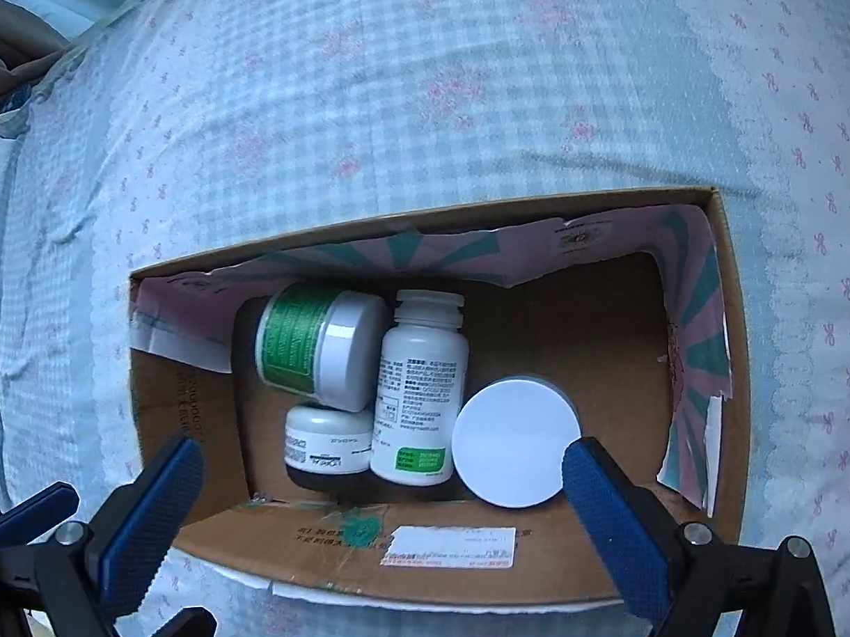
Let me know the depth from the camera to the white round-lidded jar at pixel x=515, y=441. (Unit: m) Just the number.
0.199
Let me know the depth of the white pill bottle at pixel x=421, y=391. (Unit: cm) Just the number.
21.4
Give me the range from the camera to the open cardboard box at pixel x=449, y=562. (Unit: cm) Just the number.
17.8
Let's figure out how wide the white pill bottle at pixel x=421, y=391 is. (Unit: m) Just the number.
0.045
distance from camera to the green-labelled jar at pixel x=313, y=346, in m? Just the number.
0.213
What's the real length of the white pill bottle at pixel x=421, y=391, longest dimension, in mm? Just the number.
104
